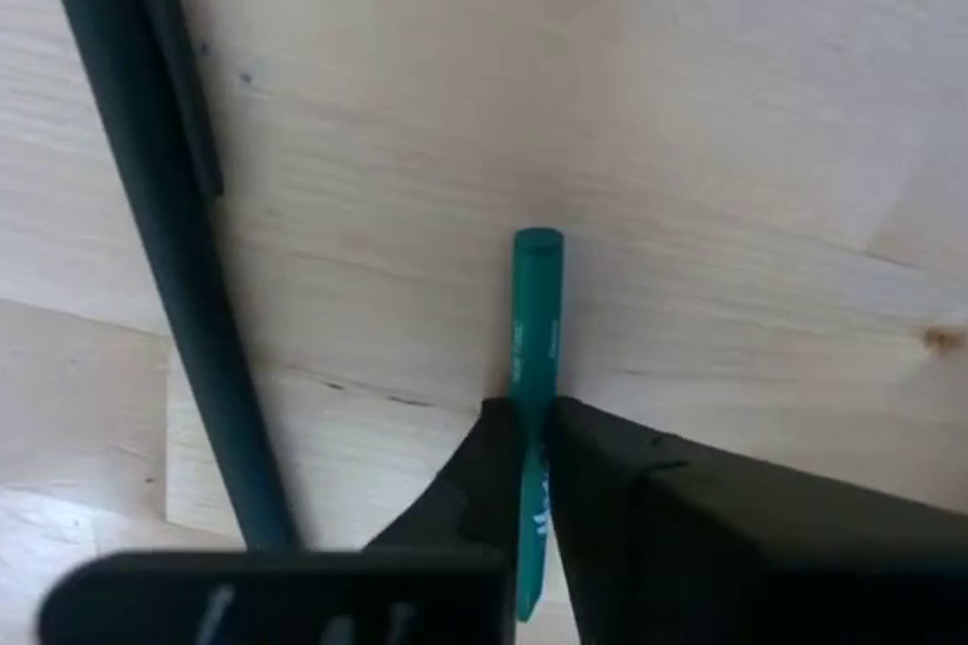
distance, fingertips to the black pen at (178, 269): 6.7cm
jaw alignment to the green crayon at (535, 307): 0.2cm to the left, 2.5cm up
